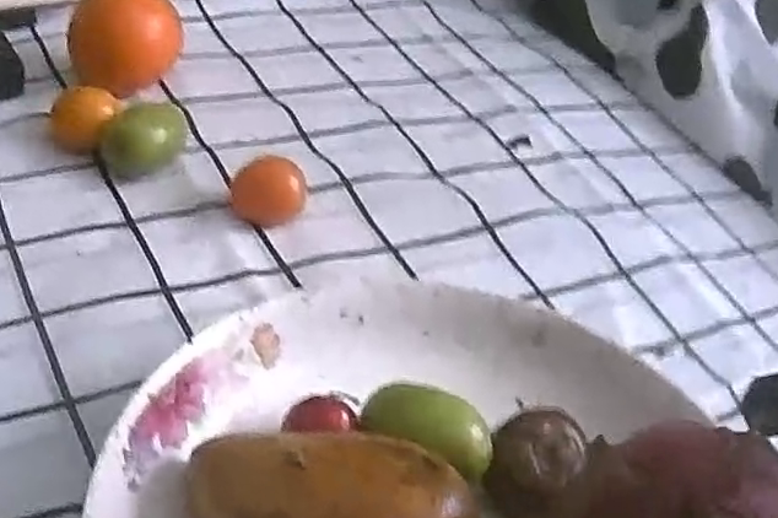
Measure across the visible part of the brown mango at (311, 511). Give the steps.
Physical size ~ 7.4 cm
Edges: (188, 509), (483, 514)
Size in pixels = sqrt((483 - 188)**2 + (514 - 509)**2) = 295 px
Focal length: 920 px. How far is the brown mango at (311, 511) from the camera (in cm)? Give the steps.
Depth = focal length * physical size / size in pixels = 920 * 7.4 / 295 = 23.1 cm
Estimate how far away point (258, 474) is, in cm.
22.4
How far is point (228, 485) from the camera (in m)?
0.23
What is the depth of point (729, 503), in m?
0.18
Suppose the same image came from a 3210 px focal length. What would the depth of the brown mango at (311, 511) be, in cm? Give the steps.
Depth = focal length * physical size / size in pixels = 3210 * 7.4 / 295 = 80.5 cm
